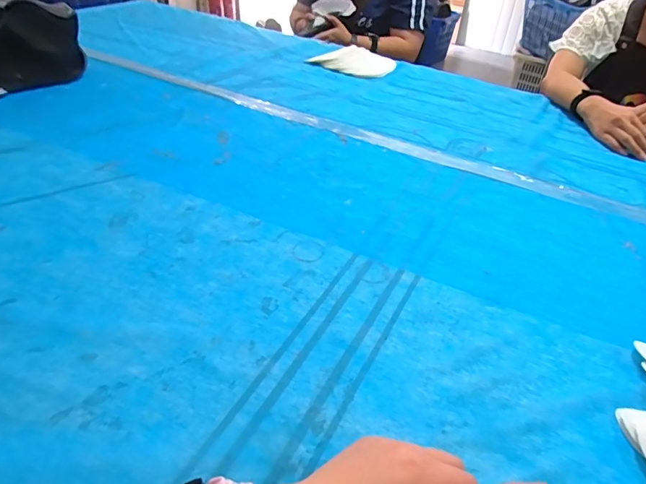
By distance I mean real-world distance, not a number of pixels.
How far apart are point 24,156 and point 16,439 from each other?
451mm

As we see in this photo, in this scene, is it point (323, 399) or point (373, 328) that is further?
point (373, 328)

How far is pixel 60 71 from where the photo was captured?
2.905 ft

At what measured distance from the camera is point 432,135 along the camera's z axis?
781 millimetres

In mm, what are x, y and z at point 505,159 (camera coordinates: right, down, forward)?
(304, -138, 721)

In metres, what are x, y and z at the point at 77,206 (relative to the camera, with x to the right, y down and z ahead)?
(-0.295, -0.043, 0.573)

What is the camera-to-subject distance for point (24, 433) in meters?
0.351

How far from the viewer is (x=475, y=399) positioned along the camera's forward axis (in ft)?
1.223

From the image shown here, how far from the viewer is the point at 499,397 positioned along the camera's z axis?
14.77 inches

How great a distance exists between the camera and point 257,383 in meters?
0.382

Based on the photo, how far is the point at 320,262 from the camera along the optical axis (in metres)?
0.502

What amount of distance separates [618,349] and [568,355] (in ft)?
0.178

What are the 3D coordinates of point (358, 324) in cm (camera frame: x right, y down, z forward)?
(3.5, 8.0, 43.4)

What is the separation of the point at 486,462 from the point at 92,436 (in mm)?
294

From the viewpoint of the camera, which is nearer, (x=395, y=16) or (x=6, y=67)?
(x=6, y=67)

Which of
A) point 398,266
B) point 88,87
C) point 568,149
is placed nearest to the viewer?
point 398,266

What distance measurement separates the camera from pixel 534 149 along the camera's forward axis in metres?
0.756

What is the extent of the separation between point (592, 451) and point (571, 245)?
279 mm

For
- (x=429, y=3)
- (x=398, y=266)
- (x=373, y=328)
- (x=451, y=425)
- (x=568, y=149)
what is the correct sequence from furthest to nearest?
(x=429, y=3), (x=568, y=149), (x=398, y=266), (x=373, y=328), (x=451, y=425)

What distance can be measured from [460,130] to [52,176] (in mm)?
645

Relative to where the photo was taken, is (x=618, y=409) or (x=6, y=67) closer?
(x=618, y=409)

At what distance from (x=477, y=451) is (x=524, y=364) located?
0.107m

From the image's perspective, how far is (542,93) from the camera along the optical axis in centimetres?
99.2
